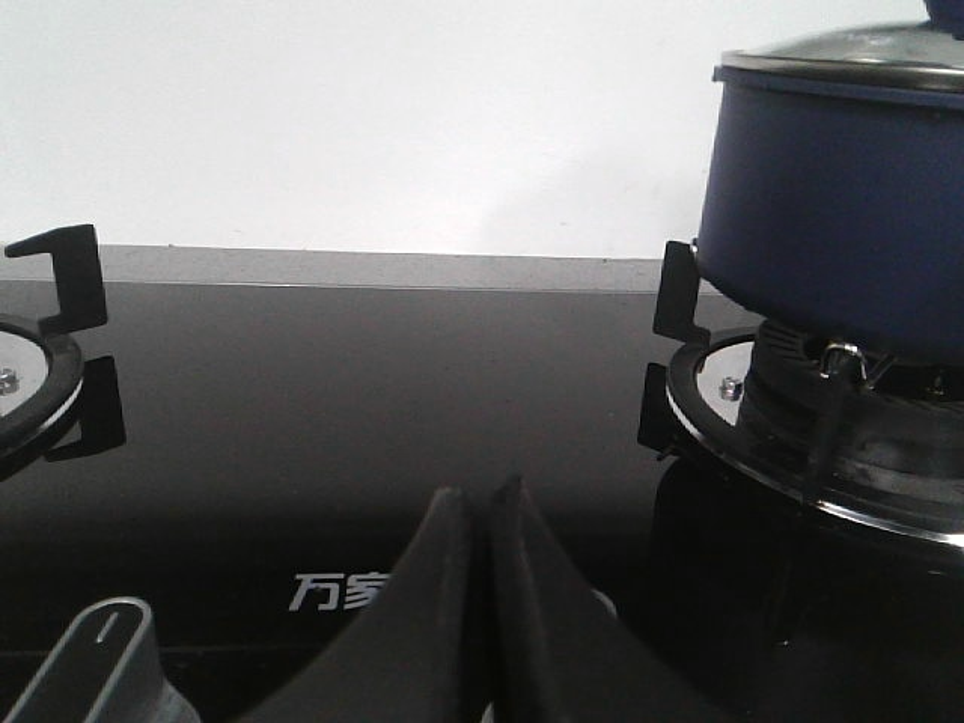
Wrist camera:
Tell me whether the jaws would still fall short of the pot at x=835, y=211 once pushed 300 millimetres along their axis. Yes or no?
No
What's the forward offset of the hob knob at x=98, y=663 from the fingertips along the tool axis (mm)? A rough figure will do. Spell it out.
Twenty millimetres
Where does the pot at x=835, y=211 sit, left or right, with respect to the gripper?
Right
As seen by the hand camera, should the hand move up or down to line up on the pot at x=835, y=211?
Up
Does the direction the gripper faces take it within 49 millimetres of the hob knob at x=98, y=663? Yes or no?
No
